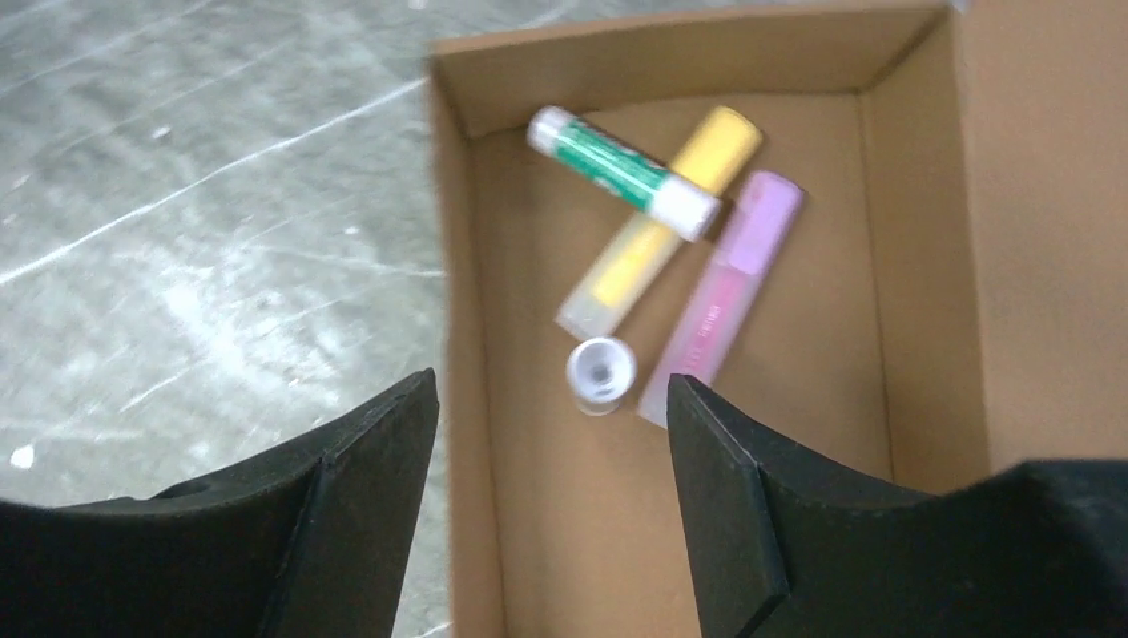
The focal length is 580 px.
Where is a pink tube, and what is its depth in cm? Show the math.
Location: (725, 293)
Opposite edges: (695, 289), (747, 314)
Span in pixels = sqrt((747 - 695)^2 + (314 - 289)^2) = 58 px
True span ≈ 2.4 cm
Depth = focal length * true span / span in pixels = 580 * 2.4 / 58 = 24.0 cm
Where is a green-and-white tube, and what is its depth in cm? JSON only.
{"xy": [619, 170], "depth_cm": 22.8}
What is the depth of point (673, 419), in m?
0.14
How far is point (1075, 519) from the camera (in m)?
0.03
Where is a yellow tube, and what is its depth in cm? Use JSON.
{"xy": [627, 273], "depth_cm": 24.2}
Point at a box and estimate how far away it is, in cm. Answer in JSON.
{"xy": [918, 241], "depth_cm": 22.7}
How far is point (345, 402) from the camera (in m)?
0.26
